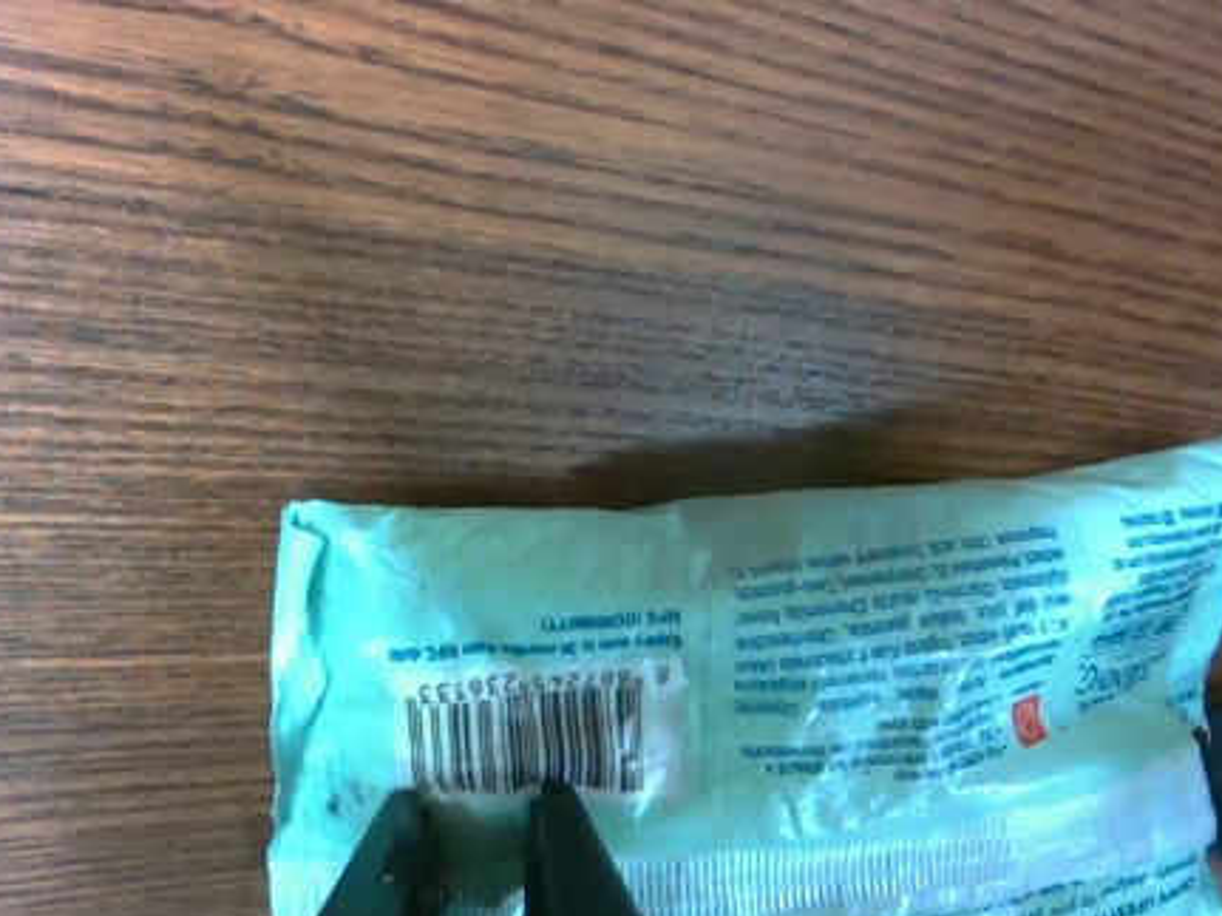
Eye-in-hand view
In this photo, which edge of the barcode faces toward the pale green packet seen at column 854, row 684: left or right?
right
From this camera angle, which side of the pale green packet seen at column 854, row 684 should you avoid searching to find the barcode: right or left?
right
